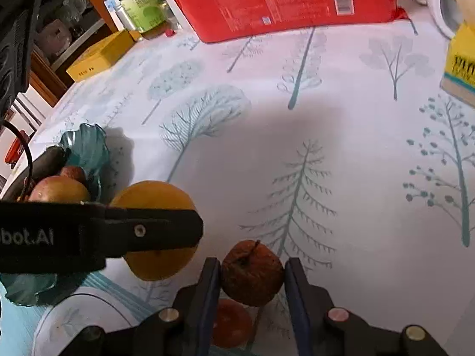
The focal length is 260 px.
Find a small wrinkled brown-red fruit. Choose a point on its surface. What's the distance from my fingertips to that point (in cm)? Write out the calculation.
Where the fingertips would meet: at (254, 269), depth ≈ 12.9 cm
Small wrinkled brown-red fruit: at (252, 277), depth ≈ 10.7 cm
Forward = object depth - fingertip depth = 10.7 - 12.9 = -2.2 cm
Right of the fingertips ≈ -0.1 cm
Down from the fingertips ≈ -0.2 cm
Distance = √(forward² + right² + down²) = √((-2.2)² + (-0.1)² + (-0.2)²) = 2.2 cm
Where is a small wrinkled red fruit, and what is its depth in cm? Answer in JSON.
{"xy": [233, 326], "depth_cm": 12.0}
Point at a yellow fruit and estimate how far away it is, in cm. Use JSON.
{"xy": [54, 189], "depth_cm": 17.9}
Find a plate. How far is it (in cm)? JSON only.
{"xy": [88, 306], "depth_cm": 17.7}
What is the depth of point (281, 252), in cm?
15.4
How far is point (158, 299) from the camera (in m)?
0.163
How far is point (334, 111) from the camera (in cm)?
19.5
